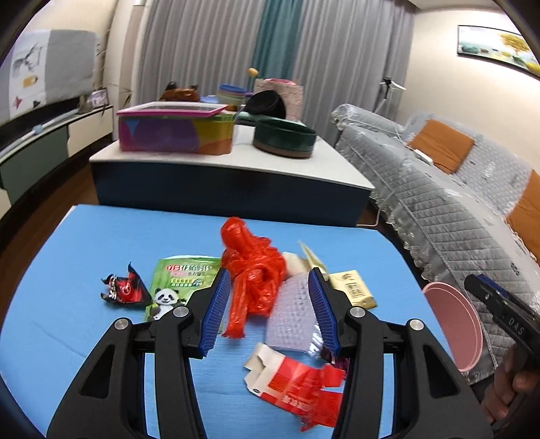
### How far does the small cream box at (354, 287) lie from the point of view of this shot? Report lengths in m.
About 0.262 m.

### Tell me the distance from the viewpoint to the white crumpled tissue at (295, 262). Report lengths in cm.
28.8 cm or so.

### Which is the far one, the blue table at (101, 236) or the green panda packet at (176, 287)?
Farther: the blue table

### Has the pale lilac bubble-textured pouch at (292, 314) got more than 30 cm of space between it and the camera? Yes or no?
No.

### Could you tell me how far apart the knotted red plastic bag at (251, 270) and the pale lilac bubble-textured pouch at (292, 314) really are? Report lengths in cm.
Around 6.4 cm, point to point.

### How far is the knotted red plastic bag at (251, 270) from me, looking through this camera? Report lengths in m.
0.218 m or so.

